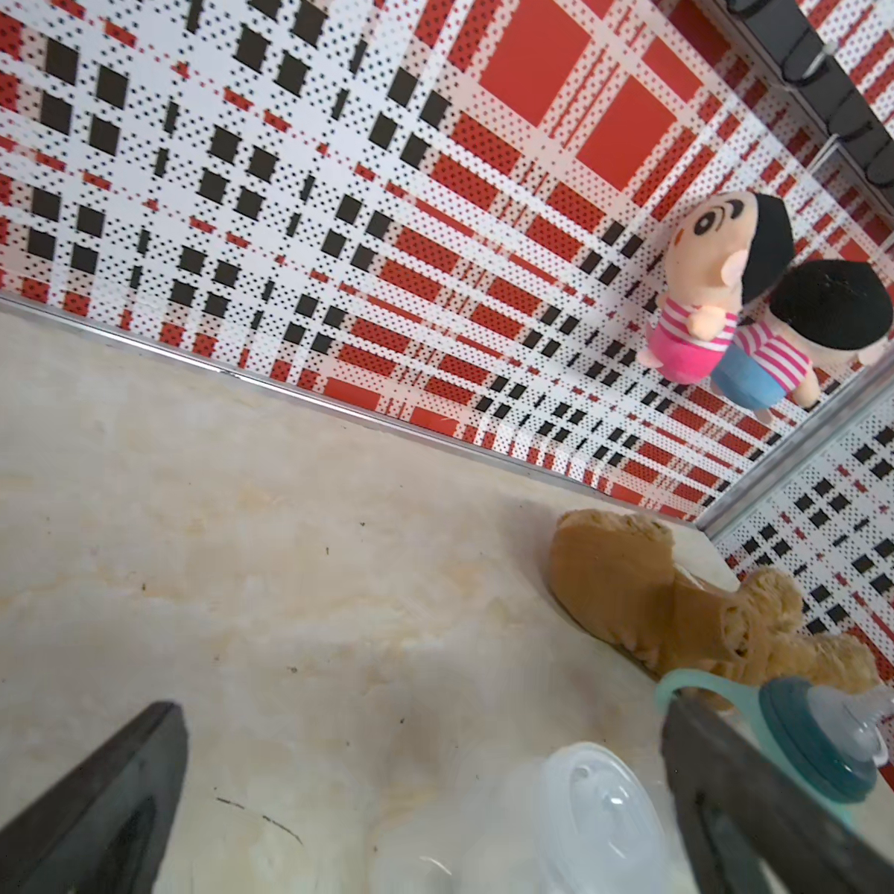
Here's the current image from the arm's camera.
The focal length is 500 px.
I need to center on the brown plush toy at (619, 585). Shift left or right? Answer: Right.
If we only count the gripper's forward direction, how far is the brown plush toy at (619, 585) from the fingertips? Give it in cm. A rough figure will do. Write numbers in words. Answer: Twenty-eight centimetres.
